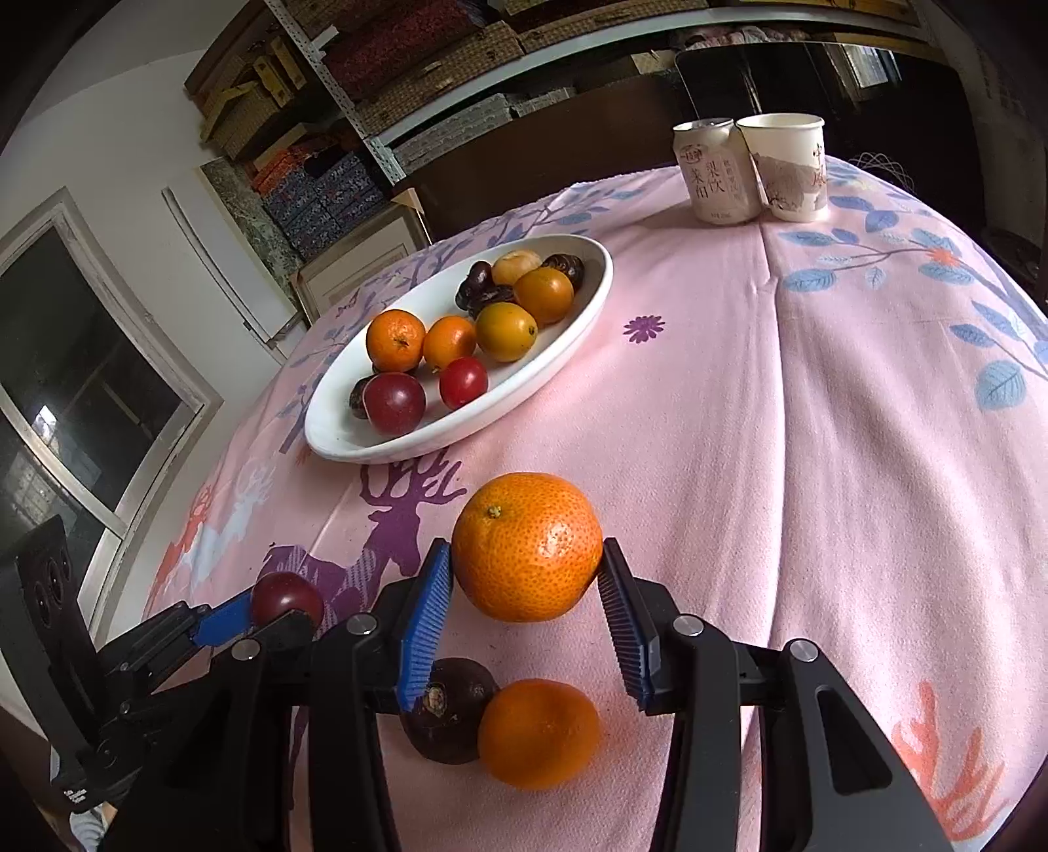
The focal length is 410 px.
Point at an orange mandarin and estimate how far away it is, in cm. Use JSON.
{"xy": [527, 545], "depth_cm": 10.3}
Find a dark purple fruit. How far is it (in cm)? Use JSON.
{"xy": [452, 714], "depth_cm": 11.1}
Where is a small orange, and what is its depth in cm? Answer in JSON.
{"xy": [538, 732], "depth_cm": 8.9}
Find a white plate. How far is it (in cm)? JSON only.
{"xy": [577, 341], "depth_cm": 20.3}
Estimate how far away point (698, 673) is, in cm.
6.1
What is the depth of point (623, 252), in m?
0.304
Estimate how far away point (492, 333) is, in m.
0.230
